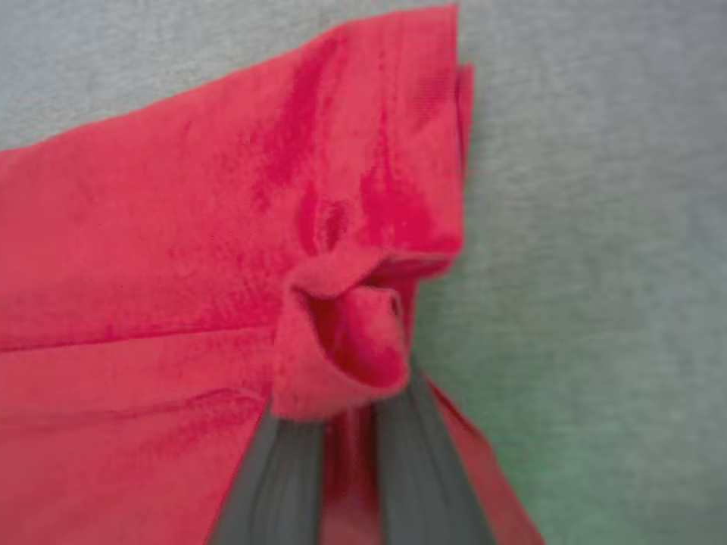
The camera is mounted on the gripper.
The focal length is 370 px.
Q1. Find the distance between pixel <577, 238> and the camera. [cm]
A1. ~9.5 centimeters

Q2. Answer this for the image: pixel <110, 109> closer to the camera than pixel <690, 104>? True or false?
A2. false

Q3. How much distance separates the camera from pixel <498, 130>, in cm?
A3. ~10.1 centimeters

Q4. Depth to pixel <508, 87>, please. [cm]
A4. ~10.2 centimeters

Q5. Tell me how far into the scene pixel <185, 209> sits, measured from the camera. [cm]
A5. ~10.3 centimeters

Q6. How far does pixel <611, 50> sit from pixel <110, 109>, in cm?
A6. ~15.3 centimeters

Q7. Pixel <611, 50> is less than 6.6 centimeters from camera, true? True or false?
A7. false

